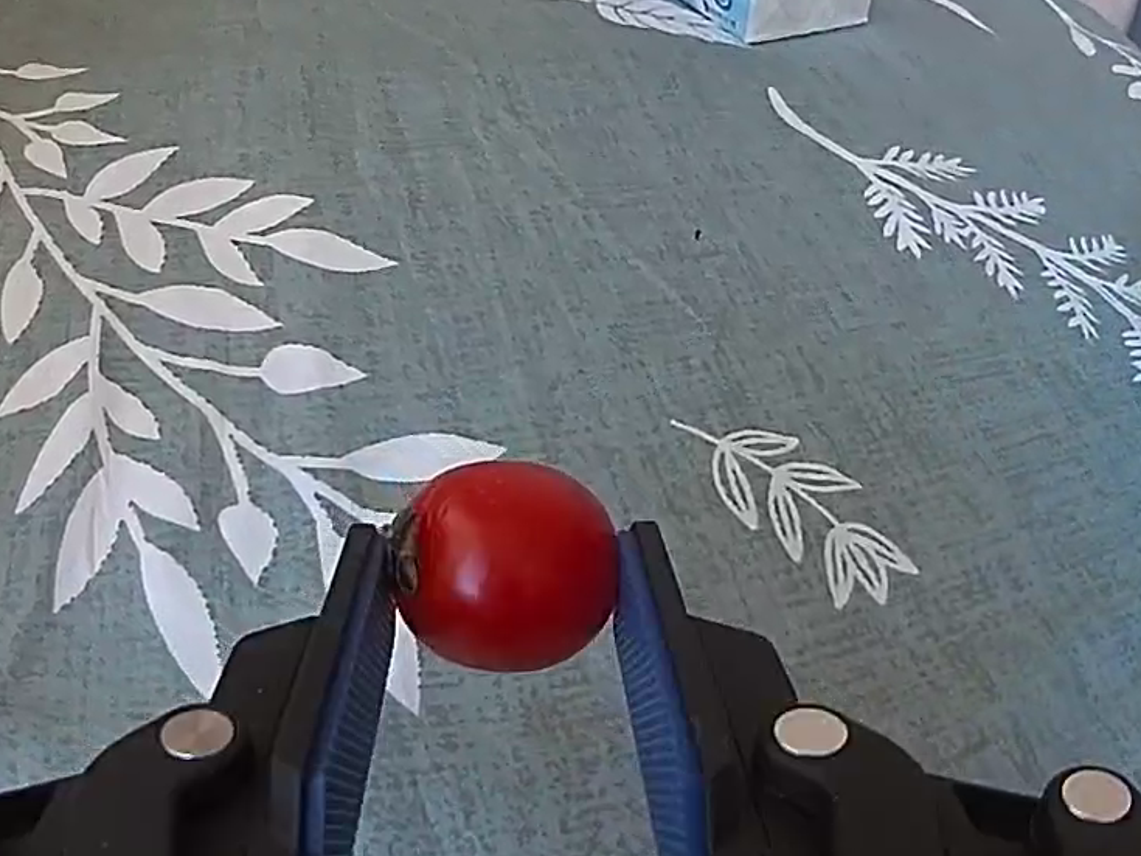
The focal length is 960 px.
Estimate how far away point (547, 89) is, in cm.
37.8
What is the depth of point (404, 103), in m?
0.363
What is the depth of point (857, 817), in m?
0.064
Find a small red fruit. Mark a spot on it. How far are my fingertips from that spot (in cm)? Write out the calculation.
Where the fingertips would meet: at (501, 559), depth ≈ 13.1 cm
Small red fruit: at (499, 555), depth ≈ 11.0 cm
Ahead = object depth - fingertip depth = 11.0 - 13.1 = -2.1 cm
Right of the fingertips ≈ 0.0 cm
Down from the fingertips ≈ -0.6 cm
Distance = sqrt(ahead^2 + right^2 + down^2) = sqrt((-2.1)^2 + 0.0^2 + (-0.6)^2) = 2.2 cm
